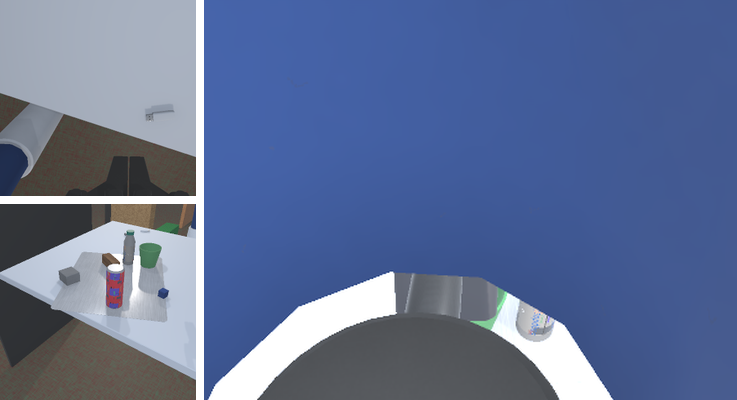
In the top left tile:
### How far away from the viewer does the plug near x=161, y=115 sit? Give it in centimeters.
39.4 centimeters from the camera.

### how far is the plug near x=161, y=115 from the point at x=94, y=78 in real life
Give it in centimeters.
About 13.5 centimeters.

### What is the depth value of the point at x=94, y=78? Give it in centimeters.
That's 39.2 centimeters.

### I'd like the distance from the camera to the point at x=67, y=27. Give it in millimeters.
Roughly 367 millimeters.

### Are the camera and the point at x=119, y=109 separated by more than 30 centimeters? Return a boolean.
True

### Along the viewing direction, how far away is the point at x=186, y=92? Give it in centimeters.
Approximately 38.3 centimeters.

